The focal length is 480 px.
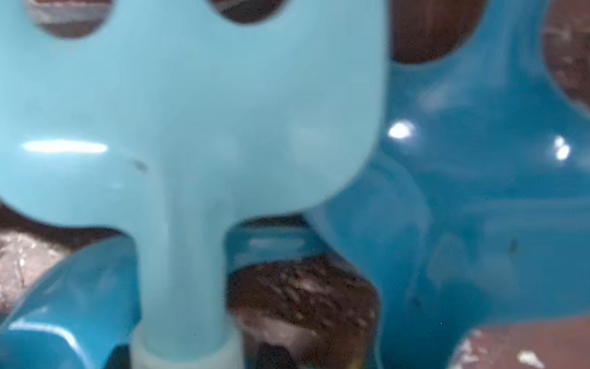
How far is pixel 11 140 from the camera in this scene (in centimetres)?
6.6

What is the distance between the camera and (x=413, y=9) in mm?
92

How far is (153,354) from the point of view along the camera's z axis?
75 millimetres

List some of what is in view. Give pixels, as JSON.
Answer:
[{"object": "rake", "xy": [153, 86]}]

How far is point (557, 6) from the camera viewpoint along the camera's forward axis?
9.4 cm

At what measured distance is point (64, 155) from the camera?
6.6 centimetres

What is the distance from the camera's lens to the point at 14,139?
2.58 inches

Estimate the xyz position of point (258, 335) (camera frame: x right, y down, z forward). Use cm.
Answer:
(-1.0, 3.2, 12.1)

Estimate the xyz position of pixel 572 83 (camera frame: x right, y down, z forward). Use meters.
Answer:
(0.049, -0.019, 0.100)

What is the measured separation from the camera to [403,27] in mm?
93

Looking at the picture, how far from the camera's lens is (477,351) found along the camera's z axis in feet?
0.41
